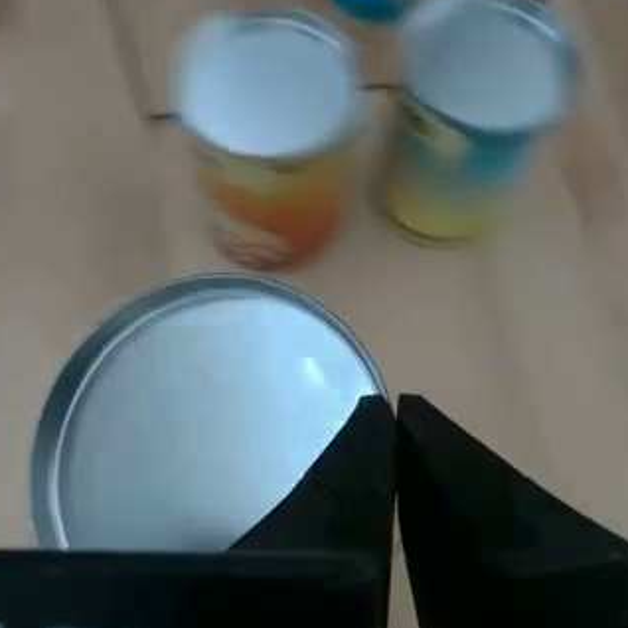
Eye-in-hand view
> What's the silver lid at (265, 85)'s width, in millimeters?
67
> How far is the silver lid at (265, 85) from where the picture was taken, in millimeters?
230
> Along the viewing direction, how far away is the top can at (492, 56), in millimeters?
244
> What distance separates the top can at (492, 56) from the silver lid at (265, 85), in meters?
0.088
